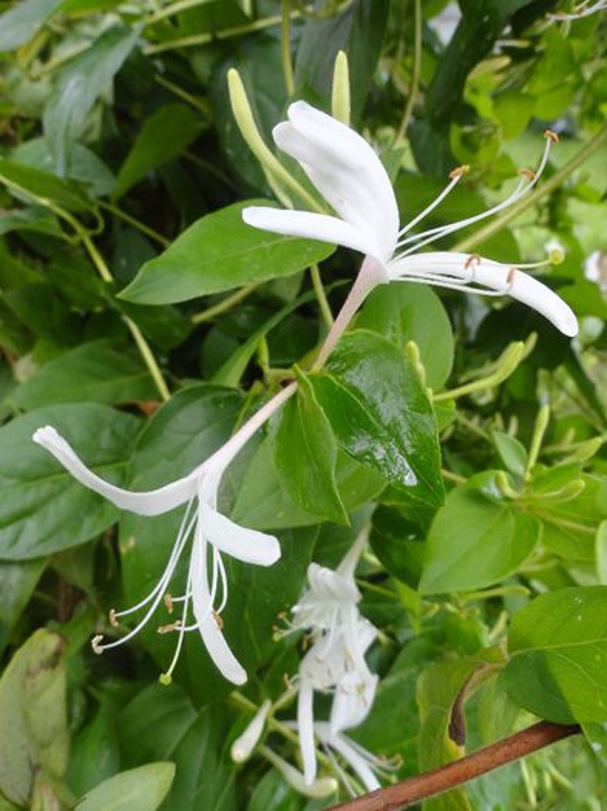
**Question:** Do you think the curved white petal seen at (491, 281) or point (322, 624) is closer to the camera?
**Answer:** Looking at the curved white petal seen at (491, 281) and point (322, 624), the camera sits closer to the curved white petal seen at (491, 281).

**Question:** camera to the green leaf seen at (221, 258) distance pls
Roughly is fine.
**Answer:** From the lens, the green leaf seen at (221, 258) is about 18 cm away.

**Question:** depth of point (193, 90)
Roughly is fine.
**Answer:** Along the camera's viewing axis, point (193, 90) is 26 cm out.

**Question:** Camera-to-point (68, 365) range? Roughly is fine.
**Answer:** Seen from the camera, point (68, 365) lies at a depth of 24 cm.

